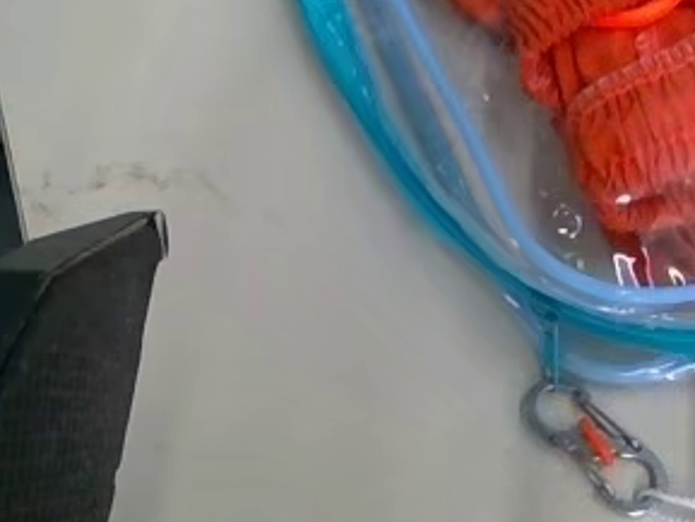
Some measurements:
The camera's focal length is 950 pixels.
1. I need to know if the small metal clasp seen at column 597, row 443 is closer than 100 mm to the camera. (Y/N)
N
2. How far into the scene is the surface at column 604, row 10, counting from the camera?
Looks like 199 mm.
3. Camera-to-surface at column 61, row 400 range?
77 mm.
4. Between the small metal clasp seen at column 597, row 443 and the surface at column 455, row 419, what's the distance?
29 mm or so.
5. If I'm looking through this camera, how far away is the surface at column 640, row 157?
186 mm, roughly.
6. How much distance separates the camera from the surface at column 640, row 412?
Around 197 mm.
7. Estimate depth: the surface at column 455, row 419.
204 mm, roughly.
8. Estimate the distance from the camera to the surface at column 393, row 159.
It's 224 mm away.
